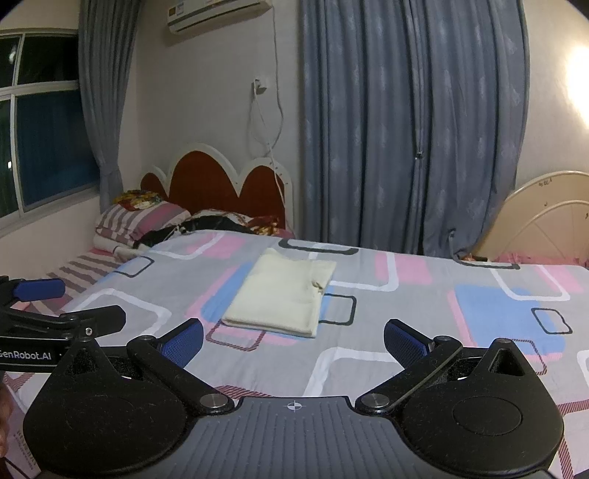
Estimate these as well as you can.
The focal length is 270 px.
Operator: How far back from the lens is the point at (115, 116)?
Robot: ~64.8 inches
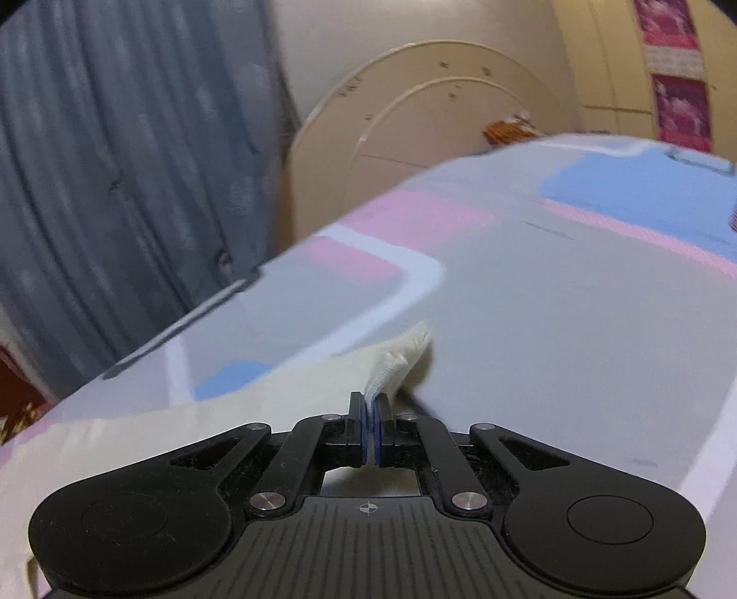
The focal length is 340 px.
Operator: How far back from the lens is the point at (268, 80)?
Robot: ~33.1 inches
